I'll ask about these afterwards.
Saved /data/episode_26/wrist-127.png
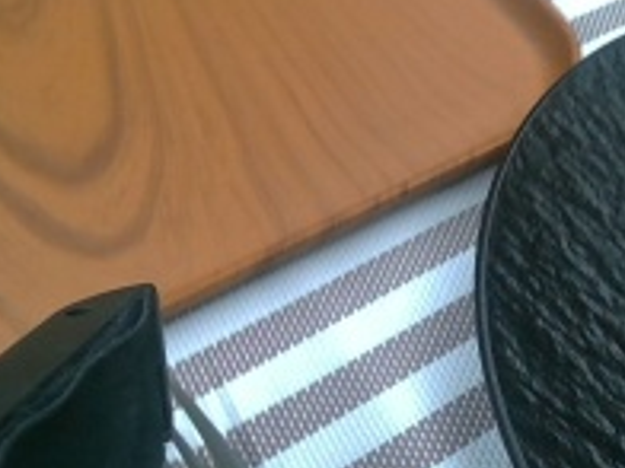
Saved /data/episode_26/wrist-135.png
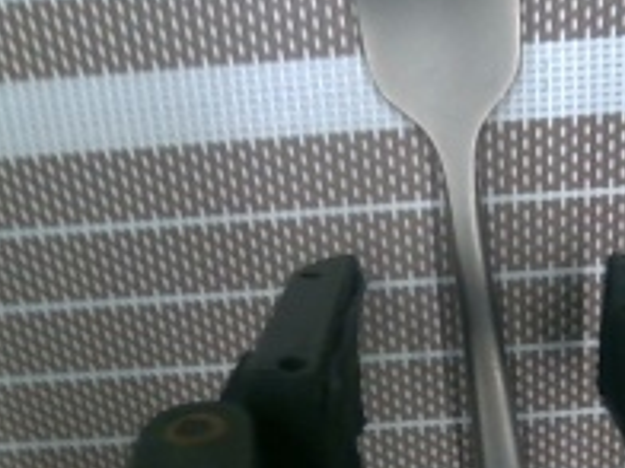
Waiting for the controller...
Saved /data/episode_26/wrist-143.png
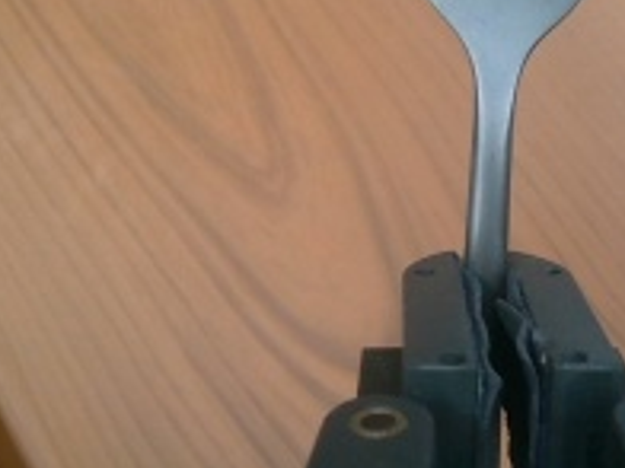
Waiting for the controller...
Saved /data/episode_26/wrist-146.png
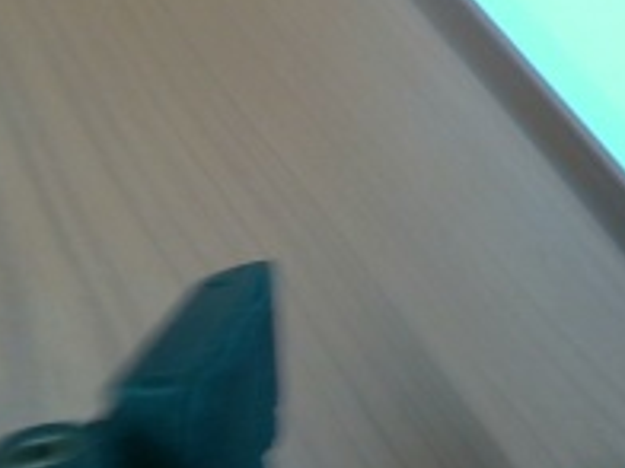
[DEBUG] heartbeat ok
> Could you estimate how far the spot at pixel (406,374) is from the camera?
15.5 cm
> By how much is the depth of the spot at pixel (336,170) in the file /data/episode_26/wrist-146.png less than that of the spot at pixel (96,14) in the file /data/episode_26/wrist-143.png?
7.8 cm
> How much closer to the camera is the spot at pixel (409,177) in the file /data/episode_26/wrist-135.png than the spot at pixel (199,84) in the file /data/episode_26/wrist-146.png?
8.6 cm
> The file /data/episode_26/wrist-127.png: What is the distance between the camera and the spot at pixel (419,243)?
19.5 cm
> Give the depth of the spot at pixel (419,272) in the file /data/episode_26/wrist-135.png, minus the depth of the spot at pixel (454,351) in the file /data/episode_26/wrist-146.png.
-4.2 cm
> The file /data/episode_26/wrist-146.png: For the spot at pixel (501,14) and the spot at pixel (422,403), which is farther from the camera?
the spot at pixel (501,14)
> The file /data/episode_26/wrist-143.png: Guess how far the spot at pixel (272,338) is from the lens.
22.4 cm
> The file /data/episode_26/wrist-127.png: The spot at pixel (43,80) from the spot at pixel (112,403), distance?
17.4 cm
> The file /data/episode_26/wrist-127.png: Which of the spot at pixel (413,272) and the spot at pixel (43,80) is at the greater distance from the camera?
the spot at pixel (43,80)
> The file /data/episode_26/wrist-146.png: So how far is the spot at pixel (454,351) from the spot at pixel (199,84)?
10.0 cm
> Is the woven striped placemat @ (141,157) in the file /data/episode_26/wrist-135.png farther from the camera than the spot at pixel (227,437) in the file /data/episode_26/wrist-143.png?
no
